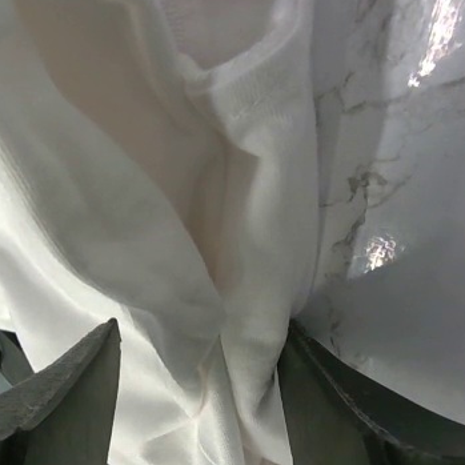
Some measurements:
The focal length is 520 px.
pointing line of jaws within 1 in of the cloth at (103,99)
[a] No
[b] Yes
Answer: [a]
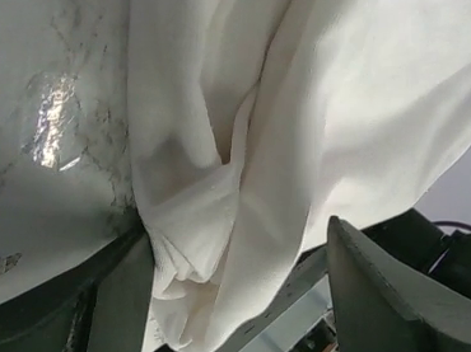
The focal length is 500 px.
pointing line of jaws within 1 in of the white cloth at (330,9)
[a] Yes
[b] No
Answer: [b]
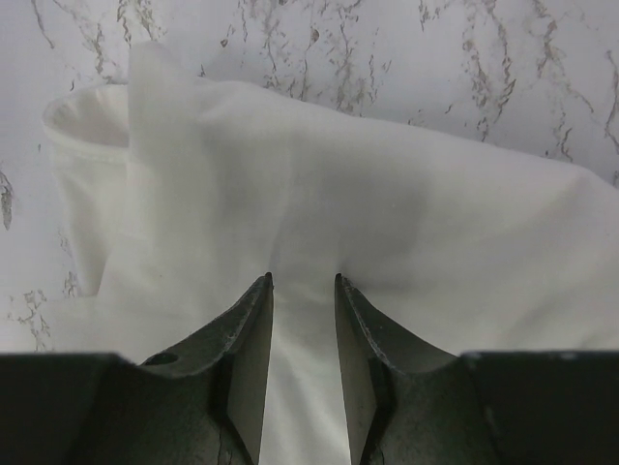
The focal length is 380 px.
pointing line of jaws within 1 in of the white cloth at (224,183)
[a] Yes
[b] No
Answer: [b]
